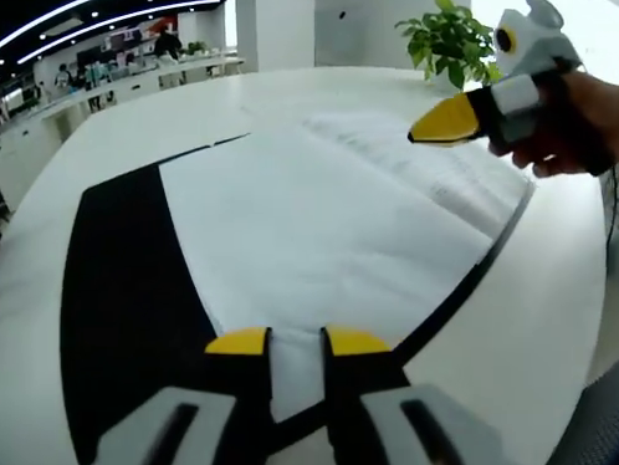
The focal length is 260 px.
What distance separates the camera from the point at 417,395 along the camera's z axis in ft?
0.196

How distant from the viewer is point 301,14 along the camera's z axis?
216.1 cm

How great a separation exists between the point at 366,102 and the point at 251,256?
45.2 centimetres

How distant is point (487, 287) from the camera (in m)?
0.145

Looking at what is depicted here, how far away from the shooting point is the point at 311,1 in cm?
210.2

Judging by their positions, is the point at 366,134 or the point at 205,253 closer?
the point at 205,253

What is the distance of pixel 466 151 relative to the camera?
11.26 inches

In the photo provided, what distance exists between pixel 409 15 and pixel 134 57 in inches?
163.56

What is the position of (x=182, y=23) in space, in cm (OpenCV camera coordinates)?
(-306.5, -500.3, 423.5)

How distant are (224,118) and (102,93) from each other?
2.247 m

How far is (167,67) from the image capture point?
84.60 inches

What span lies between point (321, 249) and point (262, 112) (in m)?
0.347

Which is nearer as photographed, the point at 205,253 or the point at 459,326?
the point at 459,326

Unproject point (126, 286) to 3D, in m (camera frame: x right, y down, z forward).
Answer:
(-0.123, 0.040, 0.143)

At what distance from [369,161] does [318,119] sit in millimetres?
137

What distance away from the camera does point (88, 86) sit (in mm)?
3086

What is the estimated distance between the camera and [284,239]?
17.8 cm

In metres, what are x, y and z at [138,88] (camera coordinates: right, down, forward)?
(-1.414, -1.157, 1.578)

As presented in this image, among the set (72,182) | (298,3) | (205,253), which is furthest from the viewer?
(298,3)

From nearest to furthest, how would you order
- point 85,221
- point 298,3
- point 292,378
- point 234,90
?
point 292,378
point 85,221
point 234,90
point 298,3

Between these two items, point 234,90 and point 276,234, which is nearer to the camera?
point 276,234

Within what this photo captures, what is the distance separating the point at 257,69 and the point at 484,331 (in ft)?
9.618

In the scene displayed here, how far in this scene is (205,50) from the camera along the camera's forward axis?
4.150m
